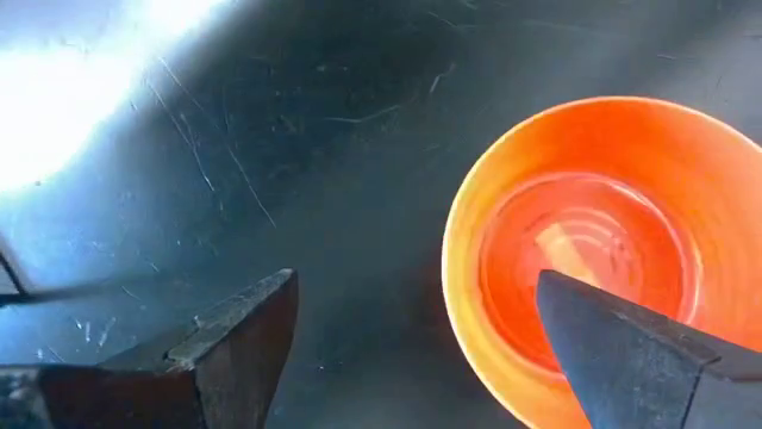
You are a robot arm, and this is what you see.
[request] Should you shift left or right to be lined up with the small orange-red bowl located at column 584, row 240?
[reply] Right, that's it.
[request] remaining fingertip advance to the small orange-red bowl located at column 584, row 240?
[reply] Around 2.1 in to go.
